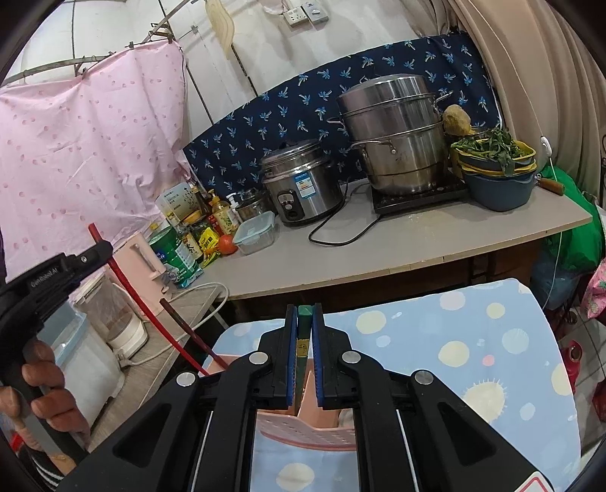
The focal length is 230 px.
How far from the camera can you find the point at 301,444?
239 millimetres

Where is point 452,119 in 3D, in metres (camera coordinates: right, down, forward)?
(0.446, -0.406, 0.516)

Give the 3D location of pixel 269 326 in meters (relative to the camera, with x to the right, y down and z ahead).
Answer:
(-0.078, 0.159, 0.502)

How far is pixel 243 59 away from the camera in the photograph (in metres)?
0.80

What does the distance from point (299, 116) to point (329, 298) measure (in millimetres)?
728

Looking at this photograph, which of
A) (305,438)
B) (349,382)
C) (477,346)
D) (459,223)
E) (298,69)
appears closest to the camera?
(349,382)

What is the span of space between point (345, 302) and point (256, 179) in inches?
31.29

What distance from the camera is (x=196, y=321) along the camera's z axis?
0.52 meters

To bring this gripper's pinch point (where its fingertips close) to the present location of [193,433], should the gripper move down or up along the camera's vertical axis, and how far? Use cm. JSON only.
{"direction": "down", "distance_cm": 2.0}

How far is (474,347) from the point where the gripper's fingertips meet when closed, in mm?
292

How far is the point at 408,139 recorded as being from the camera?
0.48 m

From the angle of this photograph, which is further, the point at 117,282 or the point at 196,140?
the point at 196,140

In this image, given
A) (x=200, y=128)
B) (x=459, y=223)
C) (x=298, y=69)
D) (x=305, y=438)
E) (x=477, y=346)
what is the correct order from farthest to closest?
(x=200, y=128)
(x=298, y=69)
(x=459, y=223)
(x=477, y=346)
(x=305, y=438)

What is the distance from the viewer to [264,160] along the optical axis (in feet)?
2.39

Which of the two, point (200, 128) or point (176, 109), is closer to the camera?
point (176, 109)

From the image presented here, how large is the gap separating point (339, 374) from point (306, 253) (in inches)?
22.09

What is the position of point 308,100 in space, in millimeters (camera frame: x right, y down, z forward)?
(13, -611, 788)

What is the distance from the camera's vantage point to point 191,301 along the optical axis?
0.60 metres

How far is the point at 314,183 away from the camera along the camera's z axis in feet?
2.36

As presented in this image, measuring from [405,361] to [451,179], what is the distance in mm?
531

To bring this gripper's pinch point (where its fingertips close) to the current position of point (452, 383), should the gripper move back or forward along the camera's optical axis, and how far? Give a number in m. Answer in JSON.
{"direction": "forward", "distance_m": 0.101}

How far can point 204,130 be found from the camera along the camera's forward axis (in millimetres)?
1043

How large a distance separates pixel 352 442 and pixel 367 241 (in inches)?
17.78

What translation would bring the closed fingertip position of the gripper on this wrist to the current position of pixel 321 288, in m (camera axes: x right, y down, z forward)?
(0.037, 0.044, 0.411)

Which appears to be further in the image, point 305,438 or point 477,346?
point 477,346

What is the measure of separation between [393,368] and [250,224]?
2.248 feet

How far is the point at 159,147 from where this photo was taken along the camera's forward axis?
0.85 m
